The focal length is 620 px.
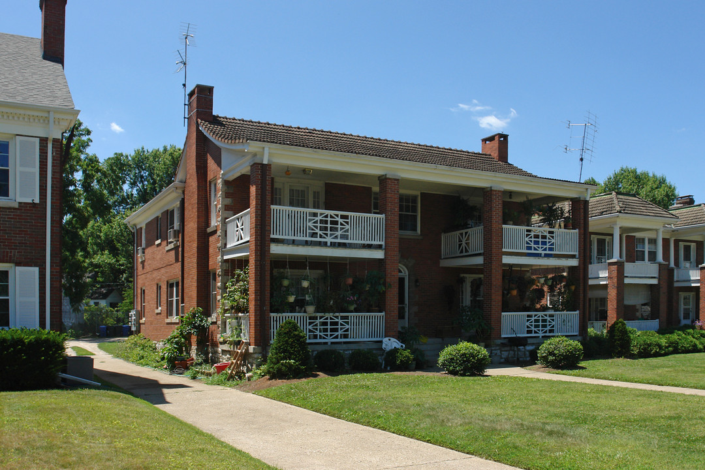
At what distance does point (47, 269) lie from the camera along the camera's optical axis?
530 inches

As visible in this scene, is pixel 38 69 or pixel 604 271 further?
pixel 604 271

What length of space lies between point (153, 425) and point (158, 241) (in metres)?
17.4

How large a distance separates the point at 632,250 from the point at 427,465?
86.8 feet

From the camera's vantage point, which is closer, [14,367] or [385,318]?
[14,367]

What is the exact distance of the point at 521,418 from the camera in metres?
9.60

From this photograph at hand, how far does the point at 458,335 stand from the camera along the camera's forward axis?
71.9 feet

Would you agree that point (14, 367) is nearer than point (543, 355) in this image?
Yes

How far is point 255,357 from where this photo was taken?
1617 cm

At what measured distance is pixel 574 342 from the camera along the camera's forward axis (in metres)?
17.9

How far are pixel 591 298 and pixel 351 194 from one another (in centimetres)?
1684

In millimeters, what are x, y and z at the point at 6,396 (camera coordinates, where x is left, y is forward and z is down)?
(5697, 10188, 2663)

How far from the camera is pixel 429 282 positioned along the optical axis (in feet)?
71.4

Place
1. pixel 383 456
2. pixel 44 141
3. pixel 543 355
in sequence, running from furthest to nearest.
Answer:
pixel 543 355 > pixel 44 141 > pixel 383 456

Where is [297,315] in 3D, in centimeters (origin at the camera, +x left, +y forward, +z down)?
(150, 1683, 220)

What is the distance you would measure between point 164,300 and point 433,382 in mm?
13620

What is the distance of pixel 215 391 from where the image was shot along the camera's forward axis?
47.7 feet

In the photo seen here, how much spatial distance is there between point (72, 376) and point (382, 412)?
21.5 ft

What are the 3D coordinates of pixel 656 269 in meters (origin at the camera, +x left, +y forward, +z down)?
(-14.21, 28.91, 1.60)

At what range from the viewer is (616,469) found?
690cm

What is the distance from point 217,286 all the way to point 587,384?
35.8 ft

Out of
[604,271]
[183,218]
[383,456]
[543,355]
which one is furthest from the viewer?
[604,271]

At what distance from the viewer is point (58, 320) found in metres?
13.6
